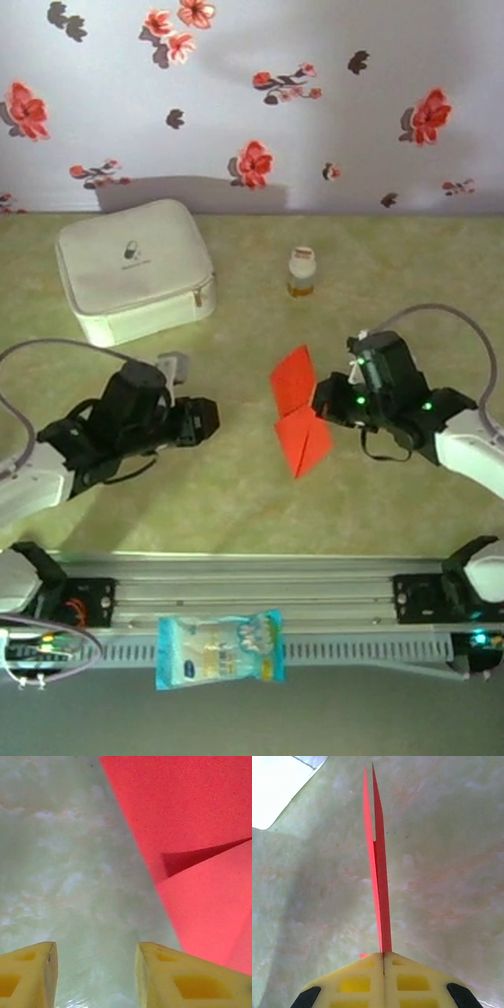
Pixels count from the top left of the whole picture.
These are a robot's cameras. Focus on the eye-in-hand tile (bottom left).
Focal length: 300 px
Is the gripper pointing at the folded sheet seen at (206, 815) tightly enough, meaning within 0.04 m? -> nope
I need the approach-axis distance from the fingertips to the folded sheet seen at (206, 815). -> About 0.121 m.
